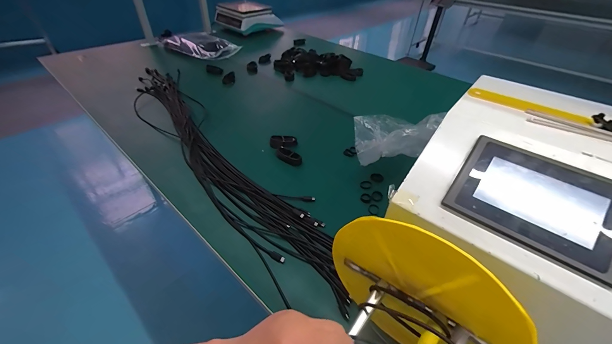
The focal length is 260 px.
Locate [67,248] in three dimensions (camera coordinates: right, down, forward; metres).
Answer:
(-1.244, 0.397, 1.376)

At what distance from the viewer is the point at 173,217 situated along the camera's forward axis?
1380 mm

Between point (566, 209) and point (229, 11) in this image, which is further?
point (229, 11)

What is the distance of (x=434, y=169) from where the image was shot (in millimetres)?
298

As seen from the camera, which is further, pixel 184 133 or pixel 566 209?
pixel 184 133

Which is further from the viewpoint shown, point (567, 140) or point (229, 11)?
point (229, 11)

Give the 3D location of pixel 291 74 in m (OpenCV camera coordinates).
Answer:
(-0.058, -0.390, 1.059)

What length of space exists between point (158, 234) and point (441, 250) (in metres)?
1.471

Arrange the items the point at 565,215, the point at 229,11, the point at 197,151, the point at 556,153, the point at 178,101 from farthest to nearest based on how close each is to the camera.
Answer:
the point at 229,11, the point at 178,101, the point at 197,151, the point at 556,153, the point at 565,215

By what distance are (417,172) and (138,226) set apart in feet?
4.729

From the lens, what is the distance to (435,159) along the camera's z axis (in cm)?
30.4

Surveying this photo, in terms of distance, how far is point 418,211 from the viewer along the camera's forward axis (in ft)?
0.924

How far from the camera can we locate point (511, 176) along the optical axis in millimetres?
271

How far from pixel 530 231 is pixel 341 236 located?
0.590 feet

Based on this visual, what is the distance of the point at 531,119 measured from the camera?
1.028 feet

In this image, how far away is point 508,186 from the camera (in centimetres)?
26.6

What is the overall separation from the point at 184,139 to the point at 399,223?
62.7cm

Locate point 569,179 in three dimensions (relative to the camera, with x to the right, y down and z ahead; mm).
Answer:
(257, 7, 258)

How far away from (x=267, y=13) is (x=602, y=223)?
1.520 meters

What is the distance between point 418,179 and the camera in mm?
298

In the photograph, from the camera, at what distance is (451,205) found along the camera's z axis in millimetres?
274

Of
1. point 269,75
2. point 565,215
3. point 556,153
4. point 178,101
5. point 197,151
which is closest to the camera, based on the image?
point 565,215

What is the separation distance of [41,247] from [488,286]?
199.8 centimetres
